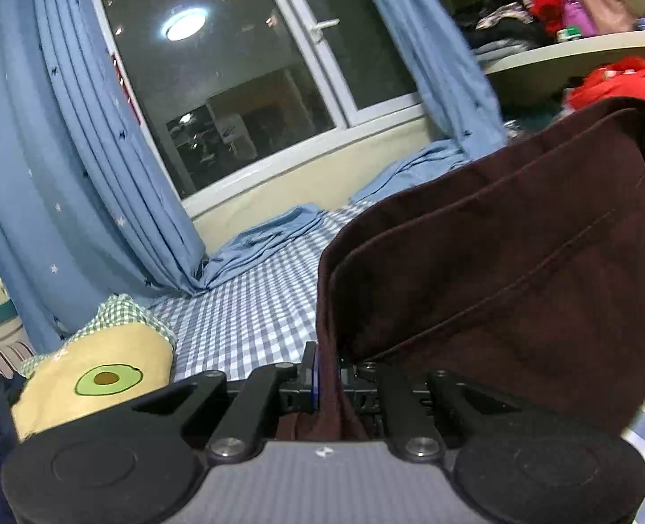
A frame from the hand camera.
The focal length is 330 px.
From the camera's point of view, how much farther is point (172, 142) than point (84, 269)?
Answer:
0.16 m
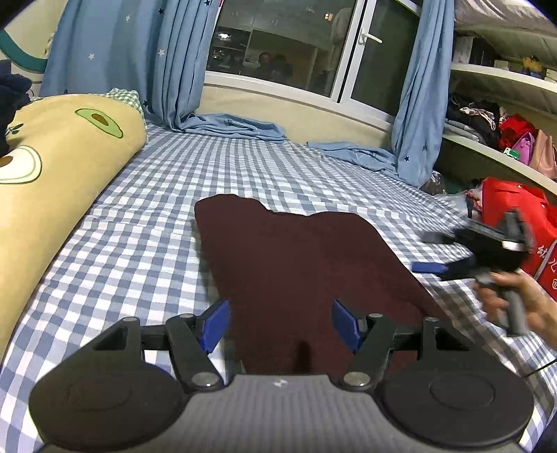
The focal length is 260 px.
From the camera's point of view, how much farther is point (385, 87) than point (452, 120)?
Answer:
0.20 m
